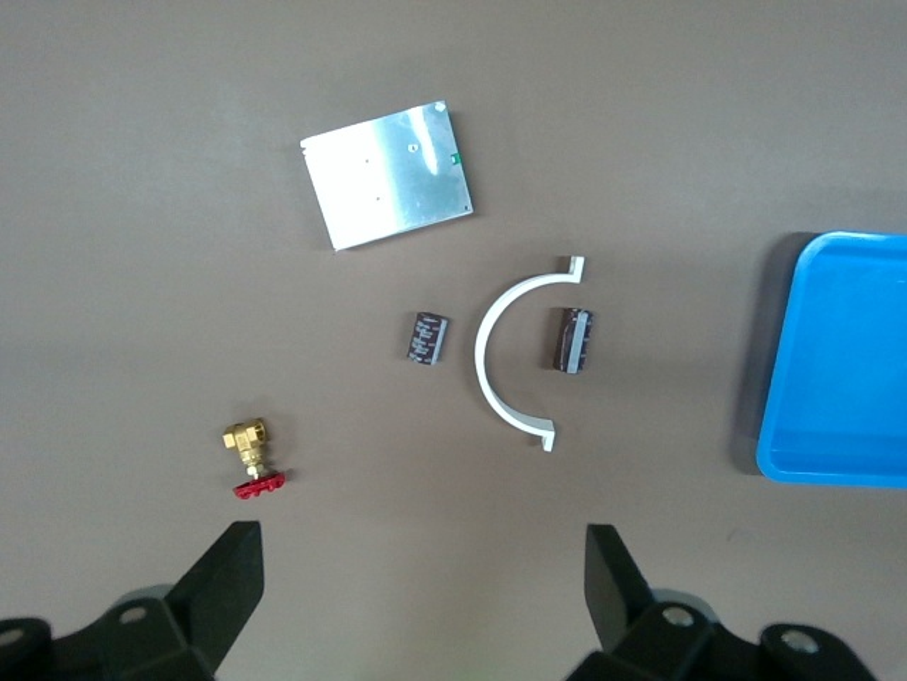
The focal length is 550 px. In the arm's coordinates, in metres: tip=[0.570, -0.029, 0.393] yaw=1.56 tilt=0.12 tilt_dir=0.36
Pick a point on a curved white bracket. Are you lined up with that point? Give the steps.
Curved white bracket: at (530, 424)
Spot straight below the gripper: (430, 334)
Gap right in the image ≈ 0.099 m
Gap up in the image ≈ -0.098 m
Image right, in the arm's axes = (cos(yaw), sin(yaw)) = (cos(1.56), sin(1.56)) = (0.011, 1.000)
Image up, in the arm's axes = (-sin(yaw), cos(yaw)) = (-1.000, 0.011)
Move = gap right × image right + gap up × image up = 0.099 × (0.011, 1.000) + (-0.098) × (-1.000, 0.011) = (0.099, 0.098) m
Target = tip + move = (0.570, -0.029) + (0.099, 0.098) = (0.669, 0.069) m
Distance to move = √(0.099² + 0.098²) = 0.139 m
Lined up (within 0.02 m)? 0.139 ≥ 0.02, so no
